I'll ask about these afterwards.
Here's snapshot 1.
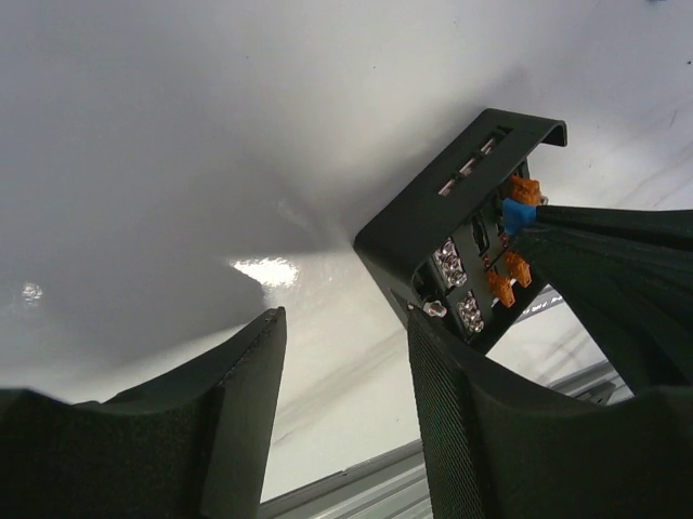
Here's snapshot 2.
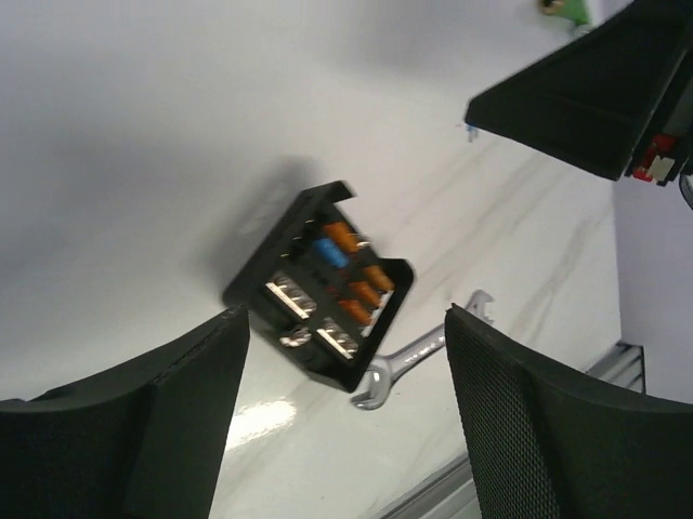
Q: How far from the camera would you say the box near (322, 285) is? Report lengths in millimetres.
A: Roughly 228 millimeters.
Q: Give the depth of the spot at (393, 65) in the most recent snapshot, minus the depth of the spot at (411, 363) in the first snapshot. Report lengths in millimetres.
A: 165 millimeters.
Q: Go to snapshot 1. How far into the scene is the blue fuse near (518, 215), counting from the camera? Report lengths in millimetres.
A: Roughly 164 millimeters.
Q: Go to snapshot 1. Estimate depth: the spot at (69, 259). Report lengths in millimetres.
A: Roughly 110 millimeters.
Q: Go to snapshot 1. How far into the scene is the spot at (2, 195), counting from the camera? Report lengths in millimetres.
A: Roughly 96 millimeters.
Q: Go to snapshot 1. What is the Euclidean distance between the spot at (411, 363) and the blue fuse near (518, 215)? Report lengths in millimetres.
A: Roughly 73 millimeters.
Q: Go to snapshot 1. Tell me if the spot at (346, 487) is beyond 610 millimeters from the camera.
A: No.
